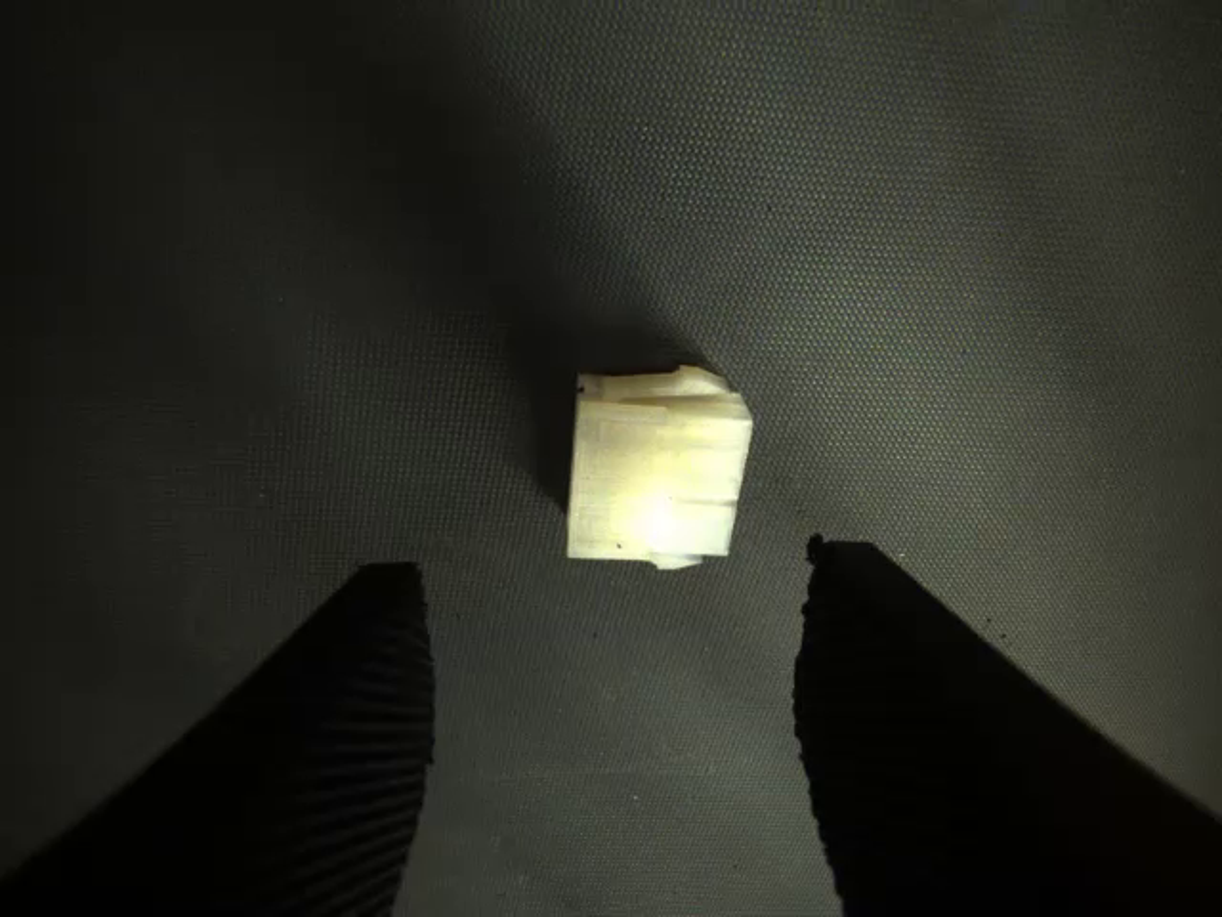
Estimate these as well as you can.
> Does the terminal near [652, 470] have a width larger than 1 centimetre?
yep
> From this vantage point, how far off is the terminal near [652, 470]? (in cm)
That's 15.7 centimetres.
